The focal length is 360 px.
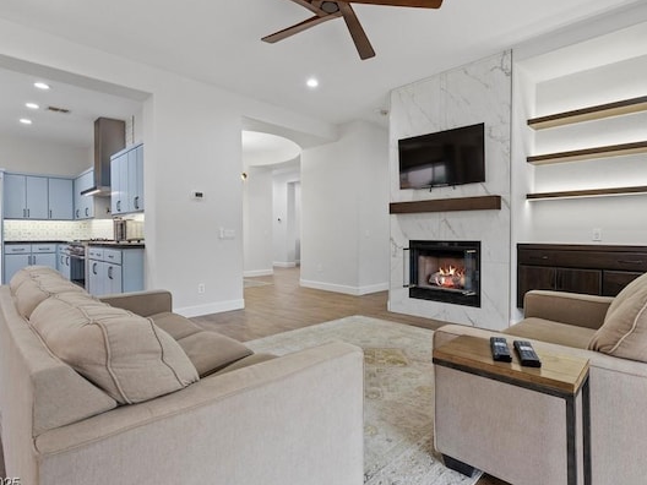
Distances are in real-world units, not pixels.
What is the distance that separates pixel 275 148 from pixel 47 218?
5.01m

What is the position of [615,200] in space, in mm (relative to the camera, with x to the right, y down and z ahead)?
(2951, -428, 3442)

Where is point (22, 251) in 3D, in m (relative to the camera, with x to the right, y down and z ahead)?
(-5.95, 0.17, 7.48)

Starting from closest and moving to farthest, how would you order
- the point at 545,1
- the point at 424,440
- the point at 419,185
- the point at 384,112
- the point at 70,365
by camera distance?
the point at 70,365 → the point at 424,440 → the point at 545,1 → the point at 419,185 → the point at 384,112

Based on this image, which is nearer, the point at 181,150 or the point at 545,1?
the point at 545,1

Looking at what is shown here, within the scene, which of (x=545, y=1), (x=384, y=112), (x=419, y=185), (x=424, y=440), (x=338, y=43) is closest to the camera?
(x=424, y=440)

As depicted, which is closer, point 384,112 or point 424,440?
point 424,440

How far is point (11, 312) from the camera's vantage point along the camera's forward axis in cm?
137

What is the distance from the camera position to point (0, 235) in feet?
23.8

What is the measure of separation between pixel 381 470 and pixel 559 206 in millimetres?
3527

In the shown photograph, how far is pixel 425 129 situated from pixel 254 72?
2.20m

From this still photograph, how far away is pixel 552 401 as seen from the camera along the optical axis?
4.05 ft

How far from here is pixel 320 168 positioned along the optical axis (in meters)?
6.80

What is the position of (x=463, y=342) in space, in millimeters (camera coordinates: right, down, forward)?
(580, 410, 1450)

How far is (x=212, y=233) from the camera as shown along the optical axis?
15.7ft

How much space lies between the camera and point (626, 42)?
3109 millimetres

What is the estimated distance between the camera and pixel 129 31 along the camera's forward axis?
11.3 ft

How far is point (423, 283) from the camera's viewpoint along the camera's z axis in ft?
15.0

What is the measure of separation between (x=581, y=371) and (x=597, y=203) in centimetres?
329

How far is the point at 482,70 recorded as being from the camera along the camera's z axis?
3853mm

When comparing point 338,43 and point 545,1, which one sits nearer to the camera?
point 545,1

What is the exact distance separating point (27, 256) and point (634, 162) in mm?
9958

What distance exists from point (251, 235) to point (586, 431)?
8657 millimetres
